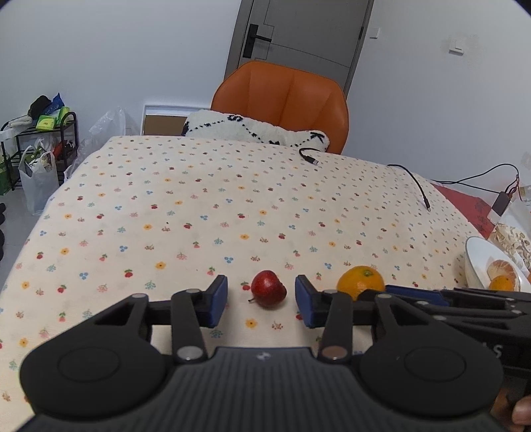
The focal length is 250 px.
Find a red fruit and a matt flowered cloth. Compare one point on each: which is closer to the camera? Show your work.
Red fruit: at (268, 288), depth ≈ 16.1 cm
Matt flowered cloth: at (206, 213), depth ≈ 24.1 cm
Depths: 16.1 < 24.1
Closer to the camera: red fruit
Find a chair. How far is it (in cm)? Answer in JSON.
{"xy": [281, 100], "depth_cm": 81.9}
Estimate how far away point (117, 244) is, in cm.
18.0
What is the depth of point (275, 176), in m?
0.34
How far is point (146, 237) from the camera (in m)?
0.20
